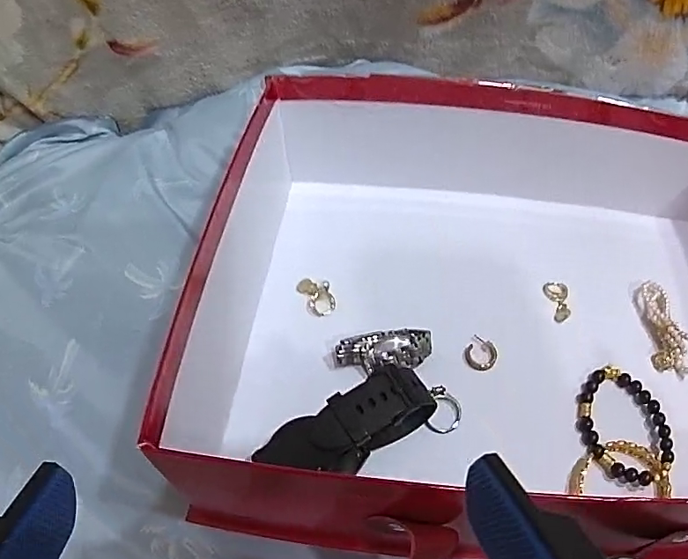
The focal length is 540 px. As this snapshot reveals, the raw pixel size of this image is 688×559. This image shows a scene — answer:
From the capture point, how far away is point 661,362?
0.285 m

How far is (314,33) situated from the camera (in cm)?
40.7

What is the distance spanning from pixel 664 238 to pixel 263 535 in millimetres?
333

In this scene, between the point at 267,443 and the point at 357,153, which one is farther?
the point at 357,153

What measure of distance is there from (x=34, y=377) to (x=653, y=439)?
1.203 feet

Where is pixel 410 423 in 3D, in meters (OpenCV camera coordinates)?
(0.033, 0.070, 0.257)

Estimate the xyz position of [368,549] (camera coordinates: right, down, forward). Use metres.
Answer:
(0.014, 0.123, 0.228)

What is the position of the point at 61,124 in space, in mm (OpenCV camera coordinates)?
(-266, -154, 455)

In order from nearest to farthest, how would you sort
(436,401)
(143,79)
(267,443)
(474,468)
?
1. (474,468)
2. (267,443)
3. (436,401)
4. (143,79)

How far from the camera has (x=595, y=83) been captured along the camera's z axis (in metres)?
0.430

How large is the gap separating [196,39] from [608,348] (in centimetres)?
37.6

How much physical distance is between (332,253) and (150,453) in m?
0.197

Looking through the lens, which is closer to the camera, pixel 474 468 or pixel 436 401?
pixel 474 468

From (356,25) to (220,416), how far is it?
0.314 metres

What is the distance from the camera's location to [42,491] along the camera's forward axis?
87 mm

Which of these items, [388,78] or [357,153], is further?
[357,153]

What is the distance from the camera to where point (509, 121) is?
323mm

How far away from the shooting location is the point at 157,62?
0.414m

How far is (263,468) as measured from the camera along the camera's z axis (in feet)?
0.546

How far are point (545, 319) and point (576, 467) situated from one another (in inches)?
3.69

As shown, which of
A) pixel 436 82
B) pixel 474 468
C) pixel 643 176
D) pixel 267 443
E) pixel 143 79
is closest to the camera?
pixel 474 468

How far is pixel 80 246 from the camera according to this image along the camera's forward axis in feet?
1.170

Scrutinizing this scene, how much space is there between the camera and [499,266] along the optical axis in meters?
0.336
